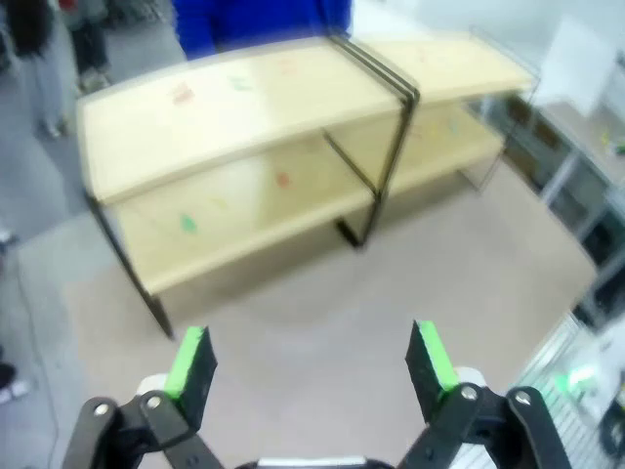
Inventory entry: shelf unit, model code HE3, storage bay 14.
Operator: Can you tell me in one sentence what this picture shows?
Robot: A blurry view past two gripper fingers with green pads shows pale two-tier shelving units with dark metal frames standing on a light brown floor covering, with people in the background.
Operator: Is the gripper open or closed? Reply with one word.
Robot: Open
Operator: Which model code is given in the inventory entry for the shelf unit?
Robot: Model code HE3
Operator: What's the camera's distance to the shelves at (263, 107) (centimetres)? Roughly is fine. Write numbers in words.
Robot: Forty centimetres.
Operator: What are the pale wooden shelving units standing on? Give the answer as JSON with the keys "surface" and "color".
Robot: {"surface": "floor", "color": "light brown"}
